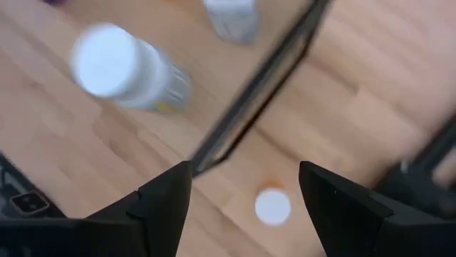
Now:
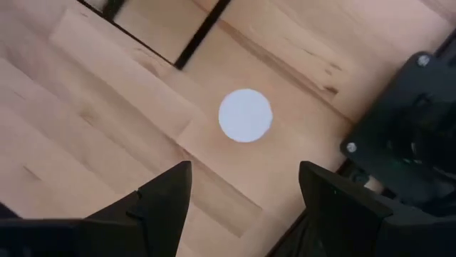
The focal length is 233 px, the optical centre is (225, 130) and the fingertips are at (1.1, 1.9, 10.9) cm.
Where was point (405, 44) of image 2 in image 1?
[392, 147]
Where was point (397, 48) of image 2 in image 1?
[387, 149]
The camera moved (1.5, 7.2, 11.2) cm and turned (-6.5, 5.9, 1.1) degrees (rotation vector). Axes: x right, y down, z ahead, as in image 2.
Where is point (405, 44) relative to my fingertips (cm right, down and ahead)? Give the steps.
Match in image 1: (392, 147)
Lens distortion: small
With the camera's turn undone = (392, 147) rotated by (6.5, -5.9, -1.1) degrees = (358, 117)
Parallax in y = 117 − 44 = 73 px
Pixels from centre = 117 − 130 = -13 px
Depth = (focal length × move down − pixels from centre × move ahead) ÷ parallax = (233 × 7.2 − (-13) × 11.2) ÷ 73 = (1677.6 − (-145.6)) ÷ 73 = 1823.2 ÷ 73 = 25.0 cm
Right of the camera ≈ 19.6 cm
Down from the camera ≈ -9.4 cm
From the fingertips = (right, down, depth) − fingertips = (19.6, -9.4, 25.0) − (1.1, 1.9, 10.9) = (18.5, -11.3, 14.1) cm
Between the fingers? no
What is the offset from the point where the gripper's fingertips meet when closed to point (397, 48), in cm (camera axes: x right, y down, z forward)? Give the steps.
Match in image 1: (387, 149)
Lens distortion: small
With the camera's turn undone = (387, 149) rotated by (6.5, -5.9, -1.1) degrees = (353, 119)
Parallax in y = 119 − 48 = 71 px
Pixels from centre = 119 − 130 = -11 px
Depth = (focal length × move down − pixels from centre × move ahead) ÷ parallax = (233 × 7.2 − (-11) × 11.2) ÷ 71 = (1677.6 − (-123.2)) ÷ 71 = 1800.8 ÷ 71 = 25.4 cm
Right of the camera ≈ 19.2 cm
Down from the camera ≈ -9.0 cm
From the fingertips = (right, down, depth) − fingertips = (19.2, -9.0, 25.4) − (1.1, 1.9, 10.9) = (18.1, -10.9, 14.5) cm
Between the fingers? no
